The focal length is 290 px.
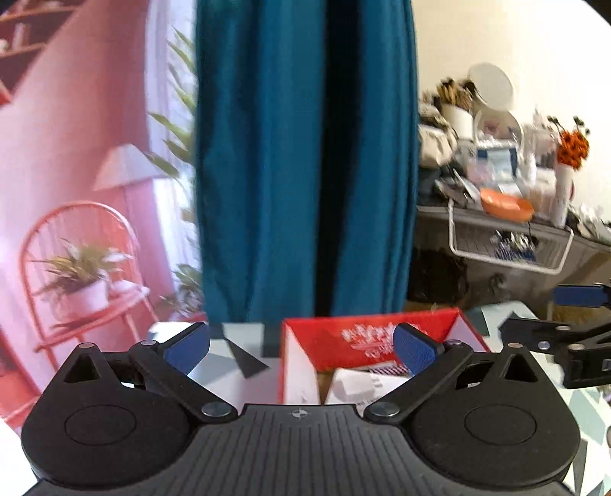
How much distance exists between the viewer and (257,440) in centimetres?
5.0

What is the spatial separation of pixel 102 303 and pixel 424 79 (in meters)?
1.33

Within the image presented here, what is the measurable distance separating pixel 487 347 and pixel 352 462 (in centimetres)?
41.1

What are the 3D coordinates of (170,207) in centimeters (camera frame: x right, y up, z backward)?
(-44.5, 17.1, -89.7)

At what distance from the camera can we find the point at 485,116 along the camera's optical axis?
0.80m

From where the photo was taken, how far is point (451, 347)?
0.293ft

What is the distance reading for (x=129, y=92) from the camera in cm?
64.5

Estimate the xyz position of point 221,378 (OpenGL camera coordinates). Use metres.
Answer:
(-0.144, -0.222, -0.479)

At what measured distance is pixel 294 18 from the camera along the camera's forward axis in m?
0.32

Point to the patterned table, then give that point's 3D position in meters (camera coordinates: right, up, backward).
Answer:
[233, 361], at (-0.130, -0.203, -0.523)

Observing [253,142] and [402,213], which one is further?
[402,213]

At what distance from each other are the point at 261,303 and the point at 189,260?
1.729ft

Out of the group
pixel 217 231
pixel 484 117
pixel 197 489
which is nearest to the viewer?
pixel 197 489

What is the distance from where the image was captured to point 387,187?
514 millimetres

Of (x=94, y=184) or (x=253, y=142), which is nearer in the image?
(x=253, y=142)

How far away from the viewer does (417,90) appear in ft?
1.70

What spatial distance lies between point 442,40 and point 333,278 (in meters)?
0.99

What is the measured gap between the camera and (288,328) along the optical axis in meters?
0.43
